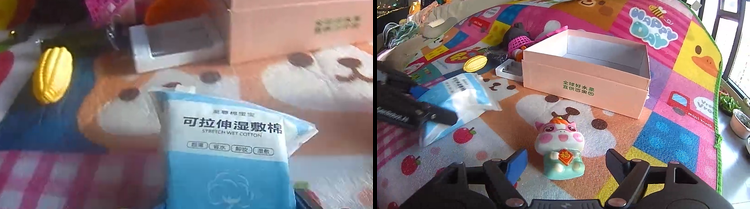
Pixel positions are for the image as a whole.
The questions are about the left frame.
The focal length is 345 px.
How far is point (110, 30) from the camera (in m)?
0.289
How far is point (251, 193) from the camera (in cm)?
12.7
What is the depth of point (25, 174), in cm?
19.5
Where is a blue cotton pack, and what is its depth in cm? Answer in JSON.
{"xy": [231, 172], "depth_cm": 13.1}
